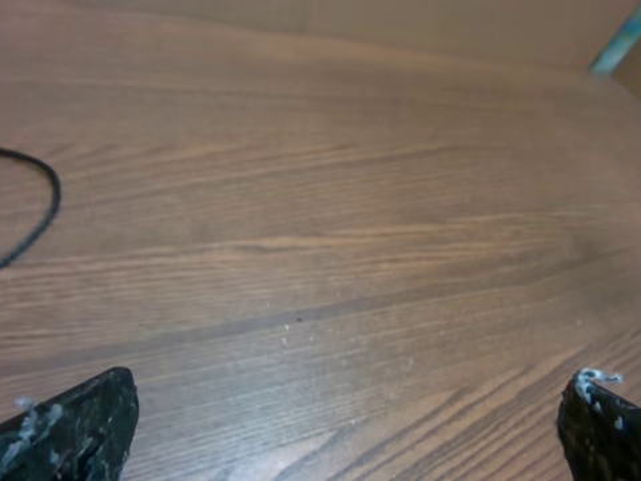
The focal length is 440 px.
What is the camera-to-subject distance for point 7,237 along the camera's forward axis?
0.312m

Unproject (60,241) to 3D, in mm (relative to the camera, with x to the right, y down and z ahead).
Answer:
(-184, 1, 321)

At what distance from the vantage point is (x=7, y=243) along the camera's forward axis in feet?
1.014

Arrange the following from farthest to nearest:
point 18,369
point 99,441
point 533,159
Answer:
point 533,159
point 18,369
point 99,441

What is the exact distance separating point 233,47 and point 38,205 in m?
0.329

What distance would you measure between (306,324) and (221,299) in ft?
0.213

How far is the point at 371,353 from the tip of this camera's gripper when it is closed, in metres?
0.237

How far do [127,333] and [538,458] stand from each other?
0.301 metres

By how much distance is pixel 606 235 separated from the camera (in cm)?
51.3

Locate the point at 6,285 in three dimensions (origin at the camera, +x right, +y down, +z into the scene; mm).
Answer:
(-200, 29, 291)

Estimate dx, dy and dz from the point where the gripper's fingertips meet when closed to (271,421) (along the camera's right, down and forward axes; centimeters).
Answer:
(-3.7, 8.0, 18.1)

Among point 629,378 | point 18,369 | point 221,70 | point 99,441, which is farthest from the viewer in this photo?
point 221,70

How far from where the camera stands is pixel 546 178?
0.562 meters

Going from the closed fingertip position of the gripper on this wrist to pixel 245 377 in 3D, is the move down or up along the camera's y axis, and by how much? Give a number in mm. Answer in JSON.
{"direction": "down", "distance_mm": 56}

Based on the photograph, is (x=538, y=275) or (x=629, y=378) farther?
(x=538, y=275)

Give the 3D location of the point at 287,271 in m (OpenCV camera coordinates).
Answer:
(-0.026, 0.025, 0.354)

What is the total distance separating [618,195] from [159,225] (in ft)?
1.983

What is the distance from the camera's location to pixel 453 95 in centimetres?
64.4

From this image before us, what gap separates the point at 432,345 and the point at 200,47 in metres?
0.442

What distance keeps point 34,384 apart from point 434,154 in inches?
17.59

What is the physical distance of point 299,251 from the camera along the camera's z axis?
371 millimetres

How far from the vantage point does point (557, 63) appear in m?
0.872

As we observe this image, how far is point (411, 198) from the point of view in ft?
1.500

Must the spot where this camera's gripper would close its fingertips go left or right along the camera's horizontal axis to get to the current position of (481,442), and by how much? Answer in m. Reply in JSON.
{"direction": "right", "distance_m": 0.108}

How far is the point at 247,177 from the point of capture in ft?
1.355

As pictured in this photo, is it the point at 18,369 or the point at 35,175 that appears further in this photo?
the point at 35,175
